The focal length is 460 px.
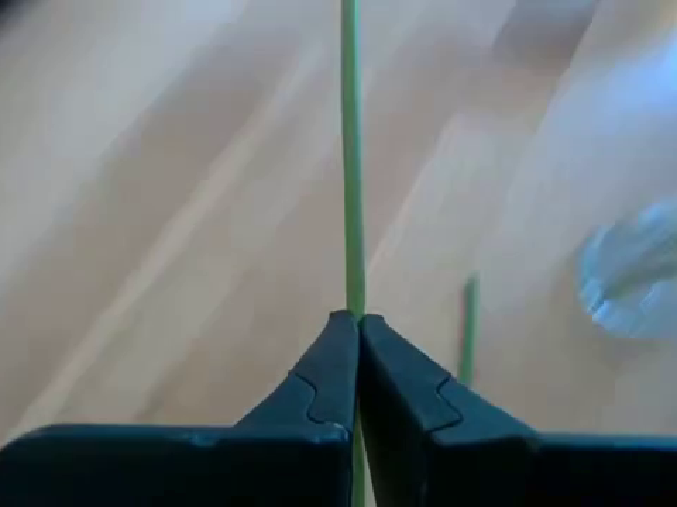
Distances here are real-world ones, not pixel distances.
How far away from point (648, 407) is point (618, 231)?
0.097 m

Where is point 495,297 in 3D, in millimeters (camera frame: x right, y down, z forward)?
(83, 24, 249)

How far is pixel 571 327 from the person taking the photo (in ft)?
0.827

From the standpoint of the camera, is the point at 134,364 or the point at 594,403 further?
the point at 594,403

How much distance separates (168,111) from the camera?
0.244m

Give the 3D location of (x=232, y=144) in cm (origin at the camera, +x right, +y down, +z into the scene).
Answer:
(-5.8, -5.9, 24.5)

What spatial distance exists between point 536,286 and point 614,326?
4.7cm

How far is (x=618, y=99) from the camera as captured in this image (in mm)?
307

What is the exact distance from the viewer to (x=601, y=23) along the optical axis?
12.82 inches

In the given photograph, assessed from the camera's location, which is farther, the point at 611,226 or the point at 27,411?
the point at 611,226

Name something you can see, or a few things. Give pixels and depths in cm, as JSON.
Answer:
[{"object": "thin green stem", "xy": [350, 155], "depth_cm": 25.6}]

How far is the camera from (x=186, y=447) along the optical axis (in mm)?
34

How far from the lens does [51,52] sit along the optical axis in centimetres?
24.0

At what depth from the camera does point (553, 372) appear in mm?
242

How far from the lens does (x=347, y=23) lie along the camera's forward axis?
0.281 meters

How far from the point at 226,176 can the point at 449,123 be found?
13.5cm

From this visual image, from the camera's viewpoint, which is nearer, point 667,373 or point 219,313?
point 219,313

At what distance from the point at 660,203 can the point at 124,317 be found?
1.018 ft
